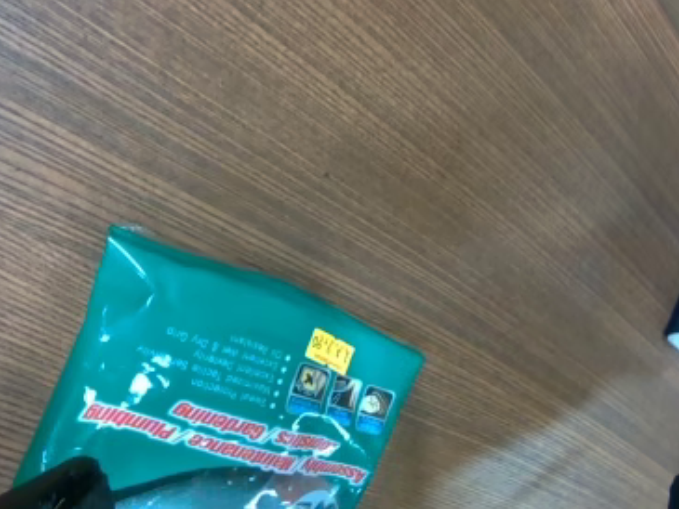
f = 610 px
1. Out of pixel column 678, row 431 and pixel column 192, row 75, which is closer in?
Pixel column 192, row 75.
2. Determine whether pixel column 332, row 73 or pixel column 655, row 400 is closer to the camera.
Pixel column 332, row 73.
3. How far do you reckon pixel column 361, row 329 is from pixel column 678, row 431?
30.0 centimeters.
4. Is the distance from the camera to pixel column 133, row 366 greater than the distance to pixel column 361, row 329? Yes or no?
No.
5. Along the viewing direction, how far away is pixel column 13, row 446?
20.8 centimeters.
